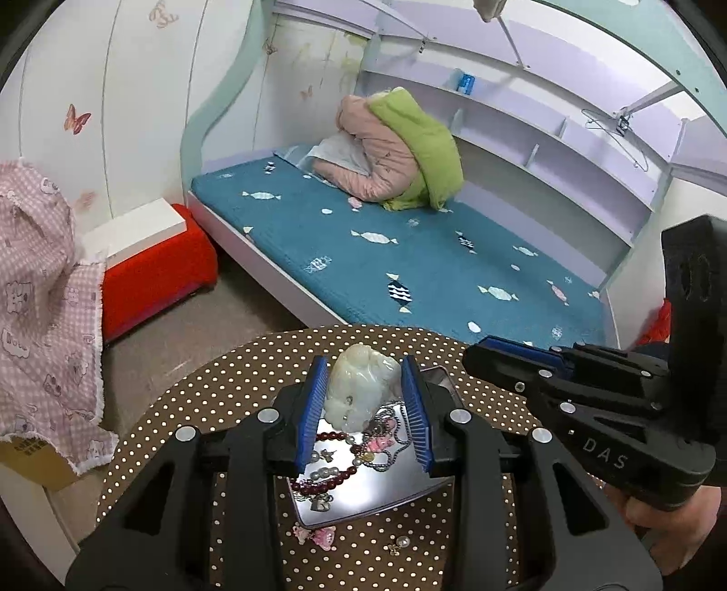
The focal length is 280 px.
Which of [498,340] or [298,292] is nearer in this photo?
[498,340]

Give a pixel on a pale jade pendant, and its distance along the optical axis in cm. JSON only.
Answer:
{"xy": [361, 391], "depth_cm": 11.6}

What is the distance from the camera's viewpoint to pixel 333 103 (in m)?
1.453

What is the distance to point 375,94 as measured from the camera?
104.2 cm

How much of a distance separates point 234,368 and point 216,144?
1.262m

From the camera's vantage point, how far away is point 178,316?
1.014 m

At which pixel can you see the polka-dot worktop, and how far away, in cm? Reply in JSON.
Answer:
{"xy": [218, 391], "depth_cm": 22.2}

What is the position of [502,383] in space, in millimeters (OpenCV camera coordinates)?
(67, 44, 117)

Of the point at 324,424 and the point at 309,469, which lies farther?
the point at 324,424

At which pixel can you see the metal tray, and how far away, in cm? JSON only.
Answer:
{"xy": [400, 491], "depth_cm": 19.1}

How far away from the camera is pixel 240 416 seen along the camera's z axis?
0.697 ft

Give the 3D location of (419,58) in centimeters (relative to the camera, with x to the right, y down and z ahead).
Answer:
(33.2, -139.8, 120.4)

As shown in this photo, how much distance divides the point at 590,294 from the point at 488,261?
717 mm

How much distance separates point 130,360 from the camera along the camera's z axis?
2.619 ft

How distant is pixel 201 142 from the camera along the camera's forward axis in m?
0.973

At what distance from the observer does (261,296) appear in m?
1.227

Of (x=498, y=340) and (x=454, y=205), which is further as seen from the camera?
(x=454, y=205)

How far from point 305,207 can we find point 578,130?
4.647 feet

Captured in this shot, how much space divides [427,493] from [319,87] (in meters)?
1.776

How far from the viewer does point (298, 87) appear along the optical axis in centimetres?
119.1
